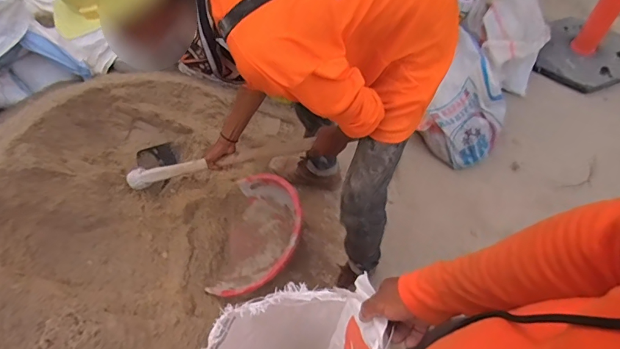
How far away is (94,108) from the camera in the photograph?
154.5cm

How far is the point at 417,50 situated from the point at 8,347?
1191 millimetres

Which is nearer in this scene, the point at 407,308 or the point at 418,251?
the point at 407,308

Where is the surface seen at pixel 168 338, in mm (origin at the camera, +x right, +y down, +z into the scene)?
(-420, 485, 1240)

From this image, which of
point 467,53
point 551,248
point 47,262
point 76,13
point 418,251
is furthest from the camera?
point 467,53

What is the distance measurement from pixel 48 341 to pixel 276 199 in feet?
2.684

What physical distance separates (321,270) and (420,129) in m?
0.698

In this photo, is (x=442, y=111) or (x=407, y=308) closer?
(x=407, y=308)

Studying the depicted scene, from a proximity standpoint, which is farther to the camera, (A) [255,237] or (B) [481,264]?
(A) [255,237]

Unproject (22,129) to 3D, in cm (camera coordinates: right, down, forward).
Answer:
(-95.3, -15.1, 139.2)

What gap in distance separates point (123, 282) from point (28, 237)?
29.3cm

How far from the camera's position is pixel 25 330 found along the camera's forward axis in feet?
3.477

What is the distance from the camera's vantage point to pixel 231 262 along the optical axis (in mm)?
1490

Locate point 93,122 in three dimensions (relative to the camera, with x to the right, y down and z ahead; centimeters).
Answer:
(-80.0, -19.0, 154.6)

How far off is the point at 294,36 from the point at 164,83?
1190 millimetres

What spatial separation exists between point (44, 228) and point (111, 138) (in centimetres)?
44.5

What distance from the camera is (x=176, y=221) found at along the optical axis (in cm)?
148.3

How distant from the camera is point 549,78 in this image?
1.876m

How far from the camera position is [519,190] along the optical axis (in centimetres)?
160.2

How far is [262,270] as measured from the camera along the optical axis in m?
1.462

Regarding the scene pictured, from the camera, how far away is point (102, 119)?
5.142 ft

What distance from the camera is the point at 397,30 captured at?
0.817 m

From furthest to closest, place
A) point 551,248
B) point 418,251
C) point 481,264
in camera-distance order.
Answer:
1. point 418,251
2. point 481,264
3. point 551,248
